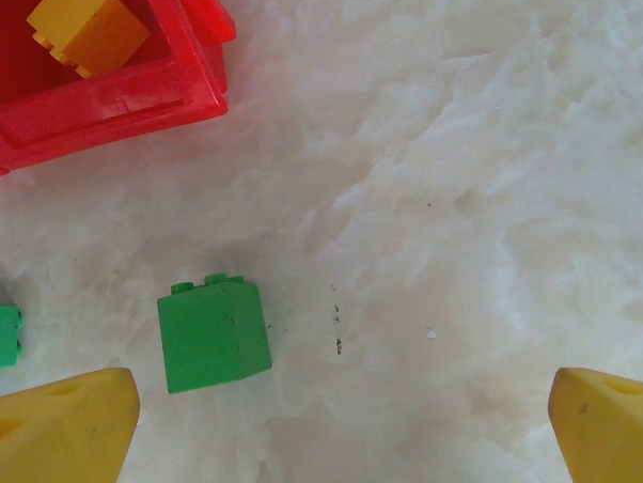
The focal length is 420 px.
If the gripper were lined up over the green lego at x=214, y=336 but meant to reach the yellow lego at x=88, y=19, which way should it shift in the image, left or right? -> Left
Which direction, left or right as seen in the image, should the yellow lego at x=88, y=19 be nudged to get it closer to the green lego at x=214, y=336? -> Right
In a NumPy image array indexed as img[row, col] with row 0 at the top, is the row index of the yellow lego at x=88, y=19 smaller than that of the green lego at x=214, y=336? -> Yes
